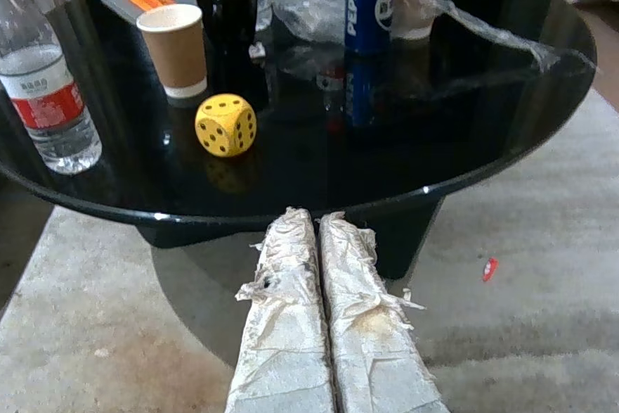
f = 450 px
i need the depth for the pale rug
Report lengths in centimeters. 75.6 cm
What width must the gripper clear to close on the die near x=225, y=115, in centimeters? 6.8 cm
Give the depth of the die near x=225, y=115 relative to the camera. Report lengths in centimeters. 47.5 cm
